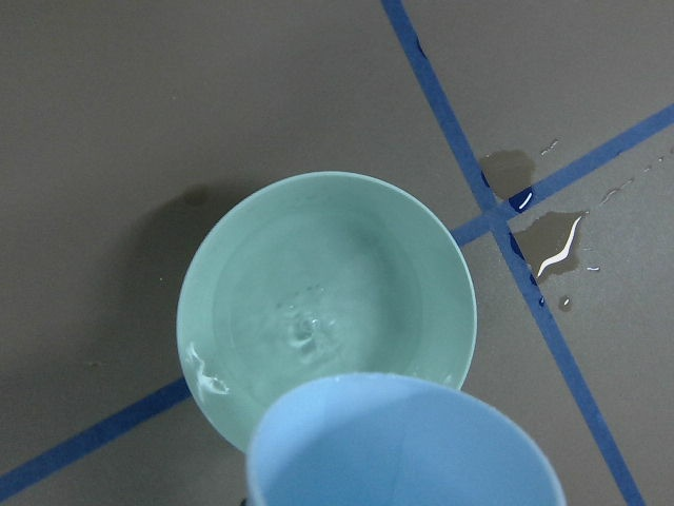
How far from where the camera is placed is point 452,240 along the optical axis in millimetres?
199

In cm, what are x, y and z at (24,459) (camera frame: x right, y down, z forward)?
(-13.7, 9.1, 21.2)

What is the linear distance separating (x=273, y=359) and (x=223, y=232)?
70 millimetres

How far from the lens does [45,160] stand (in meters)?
0.215

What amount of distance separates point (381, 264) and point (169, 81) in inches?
5.14

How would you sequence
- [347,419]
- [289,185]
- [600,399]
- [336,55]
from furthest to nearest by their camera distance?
[600,399] > [336,55] > [289,185] > [347,419]

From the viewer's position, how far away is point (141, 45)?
223 mm

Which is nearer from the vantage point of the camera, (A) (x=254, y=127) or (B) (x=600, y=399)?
(A) (x=254, y=127)

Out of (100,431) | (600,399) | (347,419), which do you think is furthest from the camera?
(600,399)

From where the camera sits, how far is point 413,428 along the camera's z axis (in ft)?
0.501

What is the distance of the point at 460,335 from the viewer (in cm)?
20.6

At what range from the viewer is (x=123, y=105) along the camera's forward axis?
0.221m

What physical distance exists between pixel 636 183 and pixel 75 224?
288 mm

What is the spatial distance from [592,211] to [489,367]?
10.2 centimetres

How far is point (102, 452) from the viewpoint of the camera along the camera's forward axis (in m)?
0.217

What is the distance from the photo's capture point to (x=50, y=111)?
216 mm

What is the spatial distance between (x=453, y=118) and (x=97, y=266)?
0.186 metres

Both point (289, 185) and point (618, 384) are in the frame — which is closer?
point (289, 185)

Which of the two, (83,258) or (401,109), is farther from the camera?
(401,109)

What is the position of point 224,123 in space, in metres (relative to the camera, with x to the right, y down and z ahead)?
(-0.053, -0.060, 0.229)

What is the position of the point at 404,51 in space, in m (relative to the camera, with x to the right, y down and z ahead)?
(0.034, -0.101, 0.245)

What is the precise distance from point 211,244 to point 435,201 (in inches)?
4.66

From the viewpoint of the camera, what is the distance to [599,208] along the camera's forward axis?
0.865 ft
